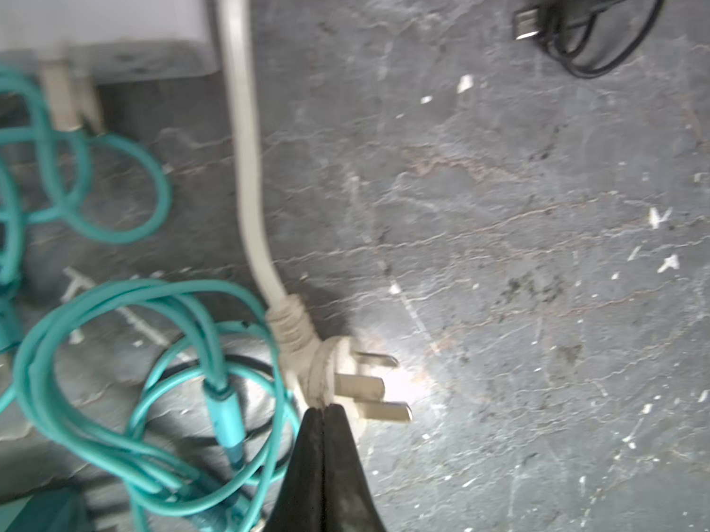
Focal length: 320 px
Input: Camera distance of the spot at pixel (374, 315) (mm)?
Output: about 132 mm
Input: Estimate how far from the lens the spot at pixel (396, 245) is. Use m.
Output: about 0.128 m
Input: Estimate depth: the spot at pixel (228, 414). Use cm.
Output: about 11.4 cm
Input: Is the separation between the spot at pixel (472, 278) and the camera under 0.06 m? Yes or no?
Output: no
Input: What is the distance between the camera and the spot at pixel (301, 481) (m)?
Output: about 0.068 m
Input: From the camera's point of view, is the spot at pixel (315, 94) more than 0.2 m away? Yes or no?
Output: no
